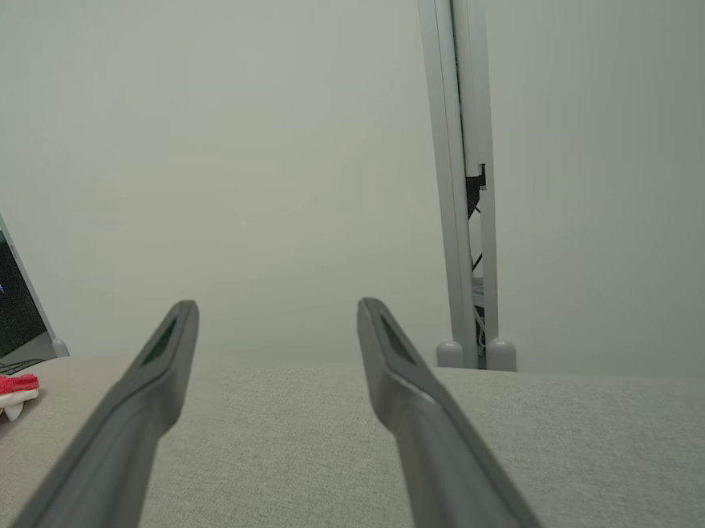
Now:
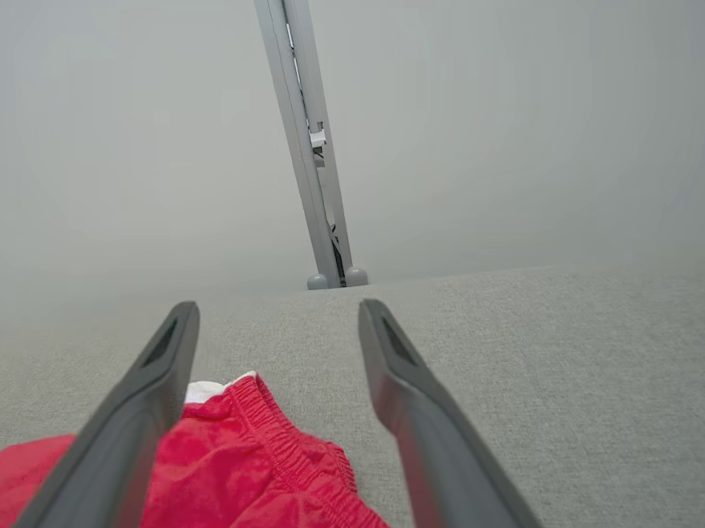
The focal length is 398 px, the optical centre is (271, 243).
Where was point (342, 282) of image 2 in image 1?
[481, 354]
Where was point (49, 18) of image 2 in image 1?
[191, 46]
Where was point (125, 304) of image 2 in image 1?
[224, 344]
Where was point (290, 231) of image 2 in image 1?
[425, 287]
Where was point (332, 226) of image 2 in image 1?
[478, 287]
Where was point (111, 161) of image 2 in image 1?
[233, 193]
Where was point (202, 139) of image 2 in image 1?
[333, 174]
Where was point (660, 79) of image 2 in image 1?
out of view
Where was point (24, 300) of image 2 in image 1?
[126, 325]
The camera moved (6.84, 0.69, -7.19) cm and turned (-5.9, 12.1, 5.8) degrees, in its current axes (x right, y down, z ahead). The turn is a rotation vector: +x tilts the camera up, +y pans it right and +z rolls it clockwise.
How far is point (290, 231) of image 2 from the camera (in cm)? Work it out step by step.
Same point in image 1: (425, 287)
Lens distortion: small
Corrected for the turn = (425, 287) rotated by (5.9, -12.1, -5.8) degrees = (335, 234)
Disparity in x = 335 - 290 = 45 px
Pixels from centre = 335 - 271 = 64 px
Depth = (focal length × move right - pixels from centre × move ahead) / disparity = (398 × 6.84 - 64 × (-7.19)) / 45 = (2722.32 - (-460.16)) / 45 = 3182.48 / 45 = 70.7 cm
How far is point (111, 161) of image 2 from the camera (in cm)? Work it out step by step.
Same point in image 1: (233, 193)
Lens distortion: small
Corrected for the turn = (233, 193) rotated by (5.9, -12.1, -5.8) degrees = (136, 156)
Disparity in x = 136 - 111 = 25 px
Pixels from centre = 136 - 271 = -135 px
Depth = (focal length × move right - pixels from centre × move ahead) / disparity = (398 × 6.84 - (-135) × (-7.19)) / 25 = (2722.32 - 970.65) / 25 = 1751.67 / 25 = 70.1 cm
